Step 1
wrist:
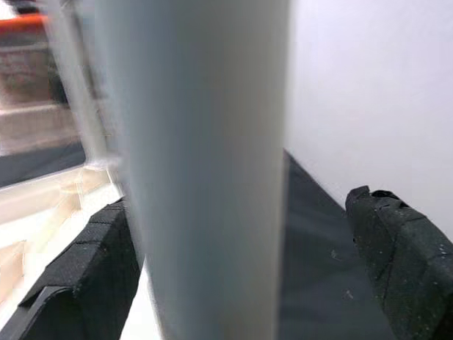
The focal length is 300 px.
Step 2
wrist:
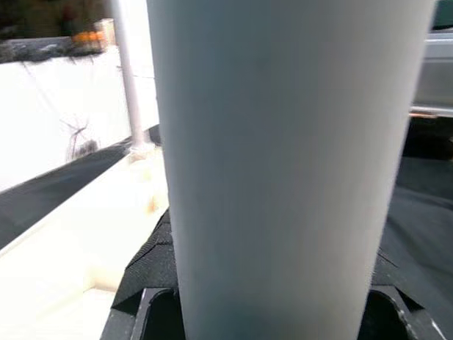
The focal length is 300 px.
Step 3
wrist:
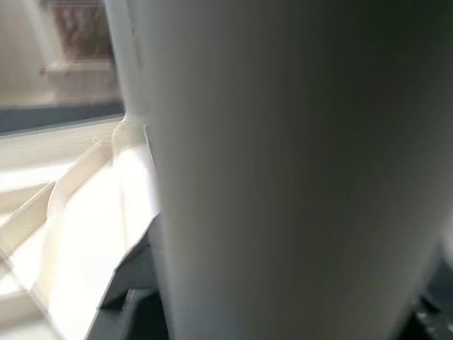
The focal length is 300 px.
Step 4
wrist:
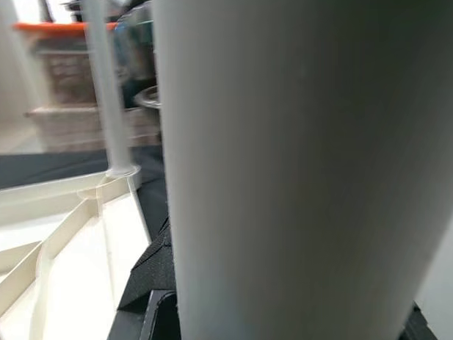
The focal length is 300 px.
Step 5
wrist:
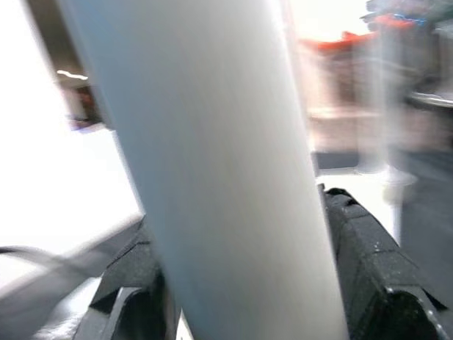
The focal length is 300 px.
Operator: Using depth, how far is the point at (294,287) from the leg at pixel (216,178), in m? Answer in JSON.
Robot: {"estimate_m": 0.025}
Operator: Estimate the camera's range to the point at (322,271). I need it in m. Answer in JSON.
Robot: {"estimate_m": 0.058}
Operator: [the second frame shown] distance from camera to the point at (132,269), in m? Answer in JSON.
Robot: {"estimate_m": 0.066}
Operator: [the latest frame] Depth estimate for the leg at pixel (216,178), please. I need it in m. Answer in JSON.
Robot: {"estimate_m": 0.052}
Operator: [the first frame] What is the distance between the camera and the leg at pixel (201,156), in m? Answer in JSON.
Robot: {"estimate_m": 0.050}
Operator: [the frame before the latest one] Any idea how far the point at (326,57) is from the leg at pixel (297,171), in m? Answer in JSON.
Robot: {"estimate_m": 0.017}
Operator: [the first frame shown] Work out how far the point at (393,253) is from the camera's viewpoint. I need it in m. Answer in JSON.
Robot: {"estimate_m": 0.074}
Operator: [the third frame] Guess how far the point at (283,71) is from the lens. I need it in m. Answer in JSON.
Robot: {"estimate_m": 0.044}
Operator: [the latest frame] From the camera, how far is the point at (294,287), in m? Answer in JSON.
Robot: {"estimate_m": 0.055}
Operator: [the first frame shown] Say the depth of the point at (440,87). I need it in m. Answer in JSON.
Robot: {"estimate_m": 0.291}
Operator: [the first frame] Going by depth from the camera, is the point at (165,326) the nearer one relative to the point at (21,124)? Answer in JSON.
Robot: {"estimate": true}
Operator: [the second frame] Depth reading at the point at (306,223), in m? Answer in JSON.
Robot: {"estimate_m": 0.050}
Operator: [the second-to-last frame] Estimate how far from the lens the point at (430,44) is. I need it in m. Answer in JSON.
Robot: {"estimate_m": 0.039}
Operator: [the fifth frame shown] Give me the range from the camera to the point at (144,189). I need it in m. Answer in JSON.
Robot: {"estimate_m": 0.058}
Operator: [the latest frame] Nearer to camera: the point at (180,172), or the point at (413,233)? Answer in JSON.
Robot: {"estimate": "point at (180,172)"}
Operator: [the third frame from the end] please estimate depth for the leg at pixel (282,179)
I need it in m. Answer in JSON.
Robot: {"estimate_m": 0.050}
